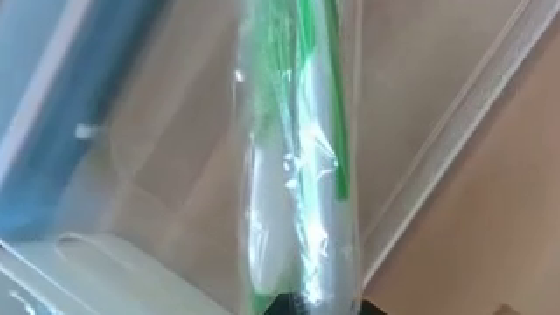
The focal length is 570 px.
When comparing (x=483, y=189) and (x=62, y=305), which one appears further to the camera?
(x=483, y=189)

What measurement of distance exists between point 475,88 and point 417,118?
2.3 centimetres

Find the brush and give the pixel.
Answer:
(298,60)

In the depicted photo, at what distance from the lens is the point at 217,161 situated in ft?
0.791

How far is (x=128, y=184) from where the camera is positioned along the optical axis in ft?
0.814

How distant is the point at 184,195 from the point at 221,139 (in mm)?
29

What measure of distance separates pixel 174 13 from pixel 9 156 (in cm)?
8.5

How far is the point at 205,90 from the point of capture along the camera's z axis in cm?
23.8

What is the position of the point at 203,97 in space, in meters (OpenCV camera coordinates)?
(-0.032, -0.024, 0.238)

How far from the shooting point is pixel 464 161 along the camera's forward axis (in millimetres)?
217

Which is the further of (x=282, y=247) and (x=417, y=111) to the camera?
(x=417, y=111)

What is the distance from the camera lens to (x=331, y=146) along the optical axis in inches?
3.35

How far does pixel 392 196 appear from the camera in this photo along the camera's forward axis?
0.735 ft

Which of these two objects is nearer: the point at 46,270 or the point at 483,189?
the point at 46,270

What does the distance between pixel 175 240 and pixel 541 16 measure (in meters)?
0.168

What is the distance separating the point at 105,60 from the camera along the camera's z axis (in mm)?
227

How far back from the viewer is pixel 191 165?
0.243 meters

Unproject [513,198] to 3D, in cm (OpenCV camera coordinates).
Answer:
(8.8, 1.6, 21.3)
